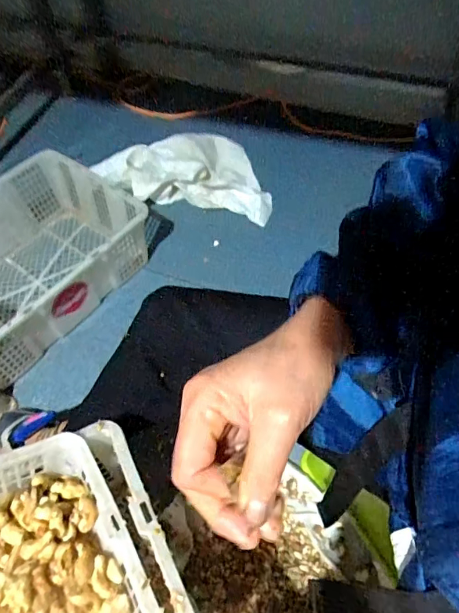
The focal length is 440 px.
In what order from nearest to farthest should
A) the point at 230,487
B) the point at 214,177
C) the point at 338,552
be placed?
the point at 230,487
the point at 338,552
the point at 214,177

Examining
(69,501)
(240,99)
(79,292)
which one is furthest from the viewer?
(240,99)

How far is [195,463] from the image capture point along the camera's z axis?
22.5cm

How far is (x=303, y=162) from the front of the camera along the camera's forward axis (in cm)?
121.8

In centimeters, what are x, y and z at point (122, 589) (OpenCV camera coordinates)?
(-10.4, 27.5, 43.1)

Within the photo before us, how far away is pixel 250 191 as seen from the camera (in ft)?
3.665

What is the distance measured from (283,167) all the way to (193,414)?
1084 millimetres

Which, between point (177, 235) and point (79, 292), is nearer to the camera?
point (79, 292)

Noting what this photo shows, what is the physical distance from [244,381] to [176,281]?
795mm

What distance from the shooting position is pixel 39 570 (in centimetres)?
43.6

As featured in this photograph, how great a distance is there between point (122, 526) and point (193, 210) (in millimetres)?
827

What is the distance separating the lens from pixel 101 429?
509 mm

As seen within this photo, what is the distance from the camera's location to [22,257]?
1028mm

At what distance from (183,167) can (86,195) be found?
0.255 m

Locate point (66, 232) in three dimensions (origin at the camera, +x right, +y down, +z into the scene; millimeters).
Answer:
(-397, -180, 1079)

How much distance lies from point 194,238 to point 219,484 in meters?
0.896

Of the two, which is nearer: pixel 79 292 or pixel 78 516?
pixel 78 516

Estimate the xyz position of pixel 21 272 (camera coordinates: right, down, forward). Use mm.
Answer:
(-476, -78, 1013)

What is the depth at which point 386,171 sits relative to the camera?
0.320 m

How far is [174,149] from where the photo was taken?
1.165m

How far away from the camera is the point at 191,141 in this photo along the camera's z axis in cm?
119.5

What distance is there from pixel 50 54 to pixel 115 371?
1085 millimetres

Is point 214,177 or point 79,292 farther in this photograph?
point 214,177
